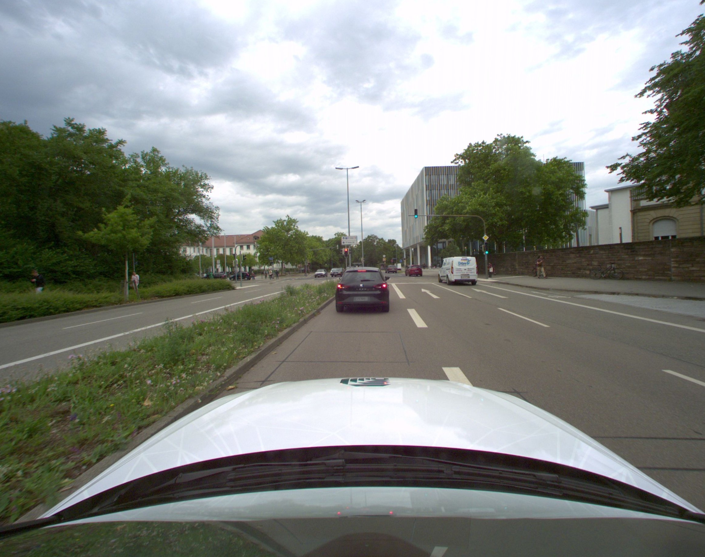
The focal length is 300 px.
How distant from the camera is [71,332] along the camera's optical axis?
8534 millimetres

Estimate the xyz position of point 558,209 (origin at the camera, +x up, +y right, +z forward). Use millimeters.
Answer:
(7128, 21485, 29898)

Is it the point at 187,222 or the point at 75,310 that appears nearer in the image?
the point at 75,310

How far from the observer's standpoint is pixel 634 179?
13827 mm

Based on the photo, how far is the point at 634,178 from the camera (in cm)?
1368

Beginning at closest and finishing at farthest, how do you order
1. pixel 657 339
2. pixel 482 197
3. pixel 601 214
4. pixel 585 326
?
pixel 657 339
pixel 585 326
pixel 482 197
pixel 601 214

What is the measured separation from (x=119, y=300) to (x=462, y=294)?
16.9 metres

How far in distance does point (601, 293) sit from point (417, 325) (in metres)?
11.5

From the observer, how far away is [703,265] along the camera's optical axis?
1382 cm

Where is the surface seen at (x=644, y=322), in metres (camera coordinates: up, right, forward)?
(-1.08, 7.39, 7.34)

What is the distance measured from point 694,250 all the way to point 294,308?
19446 millimetres

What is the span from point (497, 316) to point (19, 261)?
2502cm

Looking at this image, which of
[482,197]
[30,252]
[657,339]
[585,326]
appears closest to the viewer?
[657,339]

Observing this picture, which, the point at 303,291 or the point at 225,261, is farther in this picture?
the point at 225,261

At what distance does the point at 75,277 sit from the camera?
1979 cm

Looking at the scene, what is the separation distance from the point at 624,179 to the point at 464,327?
13.9m

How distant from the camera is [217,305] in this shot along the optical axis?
13.5 metres

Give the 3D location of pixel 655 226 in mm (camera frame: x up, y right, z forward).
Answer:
(5041, 29576, 27869)

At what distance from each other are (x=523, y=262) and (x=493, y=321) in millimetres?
23453

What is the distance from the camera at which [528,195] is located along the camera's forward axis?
27928 millimetres

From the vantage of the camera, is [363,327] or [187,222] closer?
[363,327]

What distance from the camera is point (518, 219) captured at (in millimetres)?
34415

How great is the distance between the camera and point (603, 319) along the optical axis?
25.4 feet
